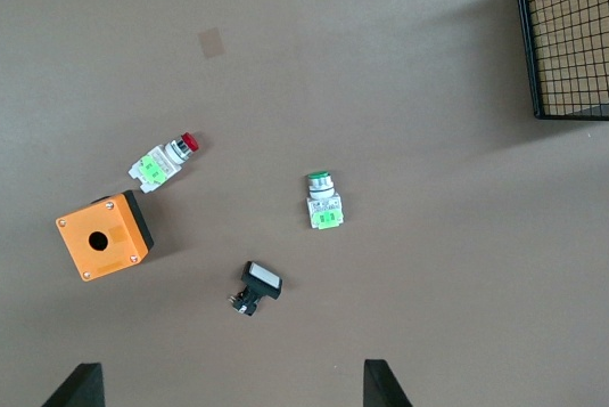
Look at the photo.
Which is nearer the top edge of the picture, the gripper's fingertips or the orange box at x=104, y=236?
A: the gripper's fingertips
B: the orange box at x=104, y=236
B
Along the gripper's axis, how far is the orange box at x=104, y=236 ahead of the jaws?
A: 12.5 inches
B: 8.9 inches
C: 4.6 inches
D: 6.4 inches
A
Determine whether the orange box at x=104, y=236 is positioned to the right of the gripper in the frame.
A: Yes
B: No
B
